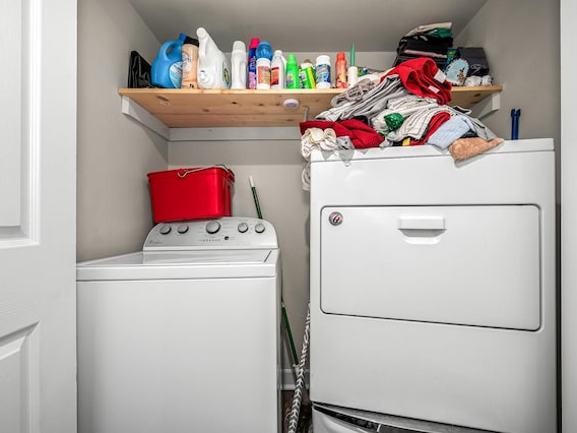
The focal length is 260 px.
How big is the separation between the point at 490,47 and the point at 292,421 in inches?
85.7

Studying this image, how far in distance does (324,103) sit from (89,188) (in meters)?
1.27

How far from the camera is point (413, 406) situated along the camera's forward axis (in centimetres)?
92

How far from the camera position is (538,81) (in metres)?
1.16

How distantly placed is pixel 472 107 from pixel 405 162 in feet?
3.60

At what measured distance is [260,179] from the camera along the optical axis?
1.99 metres

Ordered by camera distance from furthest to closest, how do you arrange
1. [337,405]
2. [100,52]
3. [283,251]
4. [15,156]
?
[283,251] > [100,52] > [337,405] > [15,156]

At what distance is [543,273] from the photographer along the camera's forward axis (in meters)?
0.84

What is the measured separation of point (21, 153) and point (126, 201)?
871 mm

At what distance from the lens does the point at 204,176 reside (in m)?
1.56

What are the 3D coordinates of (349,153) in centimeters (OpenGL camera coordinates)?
(24, 24, -100)

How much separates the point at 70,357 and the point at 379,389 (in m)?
1.03

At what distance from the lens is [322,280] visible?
1.01 meters

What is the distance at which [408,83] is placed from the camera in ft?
3.51

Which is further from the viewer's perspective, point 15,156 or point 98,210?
point 98,210

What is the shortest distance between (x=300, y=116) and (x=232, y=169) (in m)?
0.65

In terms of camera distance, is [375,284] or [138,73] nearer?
[375,284]

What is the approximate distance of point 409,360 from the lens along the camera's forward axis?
930mm

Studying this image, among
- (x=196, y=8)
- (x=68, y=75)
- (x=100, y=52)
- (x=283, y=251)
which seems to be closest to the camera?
(x=68, y=75)

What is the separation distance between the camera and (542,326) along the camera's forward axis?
2.74 ft

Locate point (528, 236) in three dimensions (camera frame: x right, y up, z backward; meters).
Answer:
(0.80, -0.07, -0.85)

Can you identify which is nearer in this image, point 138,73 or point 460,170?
point 460,170

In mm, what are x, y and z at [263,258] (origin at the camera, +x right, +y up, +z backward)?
(-103, -178, -1096)
